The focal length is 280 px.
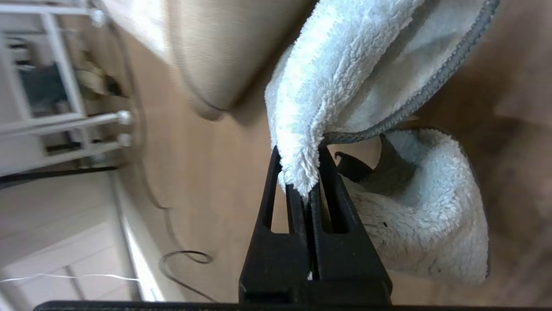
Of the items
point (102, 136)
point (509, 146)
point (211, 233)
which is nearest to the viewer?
point (509, 146)

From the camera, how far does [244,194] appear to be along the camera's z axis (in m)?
0.54

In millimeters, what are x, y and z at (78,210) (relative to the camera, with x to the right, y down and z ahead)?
(-1259, 335, 1742)

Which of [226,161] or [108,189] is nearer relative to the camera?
[226,161]

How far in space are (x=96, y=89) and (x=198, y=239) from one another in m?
0.90

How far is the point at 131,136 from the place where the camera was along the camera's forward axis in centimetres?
112.3

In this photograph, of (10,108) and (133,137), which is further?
(133,137)

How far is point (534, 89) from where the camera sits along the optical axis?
190 mm

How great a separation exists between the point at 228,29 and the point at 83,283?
2.24 metres

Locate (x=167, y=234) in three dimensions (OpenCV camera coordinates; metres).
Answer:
(-0.424, 0.300, 1.074)

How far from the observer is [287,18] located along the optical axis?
10.98 inches

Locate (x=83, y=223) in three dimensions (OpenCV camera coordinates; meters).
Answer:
(-1.253, 0.425, 1.777)

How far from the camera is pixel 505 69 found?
7.80 inches

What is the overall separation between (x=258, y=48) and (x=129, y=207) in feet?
5.26

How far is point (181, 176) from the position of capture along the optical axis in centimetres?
78.3

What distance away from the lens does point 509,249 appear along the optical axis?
0.23 metres

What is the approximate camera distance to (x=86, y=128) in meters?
0.96

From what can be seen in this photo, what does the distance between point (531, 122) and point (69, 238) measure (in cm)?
223.3

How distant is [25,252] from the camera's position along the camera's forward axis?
162.9cm

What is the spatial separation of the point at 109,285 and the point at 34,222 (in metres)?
0.66

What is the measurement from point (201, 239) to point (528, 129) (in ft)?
2.50

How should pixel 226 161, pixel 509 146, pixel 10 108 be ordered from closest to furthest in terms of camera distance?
pixel 509 146
pixel 226 161
pixel 10 108

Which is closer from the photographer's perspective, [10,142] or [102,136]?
[10,142]
